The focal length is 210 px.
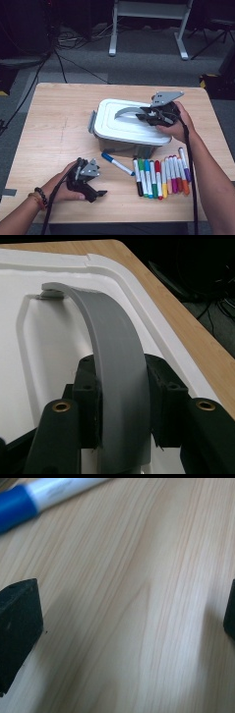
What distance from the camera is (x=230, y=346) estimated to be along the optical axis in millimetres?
1462

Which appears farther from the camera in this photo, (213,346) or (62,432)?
(213,346)

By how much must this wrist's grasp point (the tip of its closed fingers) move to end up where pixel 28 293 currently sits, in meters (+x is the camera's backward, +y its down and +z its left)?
(-0.130, -0.081, 0.105)

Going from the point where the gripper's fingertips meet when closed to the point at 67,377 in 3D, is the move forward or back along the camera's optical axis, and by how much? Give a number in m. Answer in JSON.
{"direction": "forward", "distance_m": 0.082}

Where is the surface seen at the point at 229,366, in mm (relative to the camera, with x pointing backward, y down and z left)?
(-366, 17, -186)

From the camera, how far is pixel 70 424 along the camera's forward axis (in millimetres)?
60

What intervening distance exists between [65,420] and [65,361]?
0.487ft

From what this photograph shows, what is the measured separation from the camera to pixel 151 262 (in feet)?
5.131

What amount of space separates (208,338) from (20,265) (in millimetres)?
329

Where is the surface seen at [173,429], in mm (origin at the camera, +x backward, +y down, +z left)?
(-78, 26, -20)

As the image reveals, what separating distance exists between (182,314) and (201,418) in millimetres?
383

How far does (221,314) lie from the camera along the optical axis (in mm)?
1656

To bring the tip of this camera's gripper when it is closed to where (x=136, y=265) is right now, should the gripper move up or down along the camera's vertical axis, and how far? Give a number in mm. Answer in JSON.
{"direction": "up", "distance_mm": 215}

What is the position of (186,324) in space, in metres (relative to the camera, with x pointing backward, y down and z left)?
(-0.402, -0.059, -0.127)

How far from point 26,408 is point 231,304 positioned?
6.296 feet

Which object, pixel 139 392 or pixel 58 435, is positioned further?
pixel 139 392

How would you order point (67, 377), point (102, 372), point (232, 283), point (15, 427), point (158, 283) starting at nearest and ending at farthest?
point (102, 372)
point (15, 427)
point (67, 377)
point (158, 283)
point (232, 283)

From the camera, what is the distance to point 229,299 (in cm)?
179.9

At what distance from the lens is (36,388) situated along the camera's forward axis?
184 mm

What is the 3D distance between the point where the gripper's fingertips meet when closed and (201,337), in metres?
0.318

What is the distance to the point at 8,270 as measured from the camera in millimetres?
254

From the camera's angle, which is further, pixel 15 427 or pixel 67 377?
pixel 67 377

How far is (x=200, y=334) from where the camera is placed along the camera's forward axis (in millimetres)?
396

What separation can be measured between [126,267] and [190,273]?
120.6 cm

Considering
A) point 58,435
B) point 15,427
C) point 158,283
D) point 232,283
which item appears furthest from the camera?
point 232,283

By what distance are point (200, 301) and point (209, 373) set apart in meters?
1.479

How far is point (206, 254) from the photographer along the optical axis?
139.2 centimetres
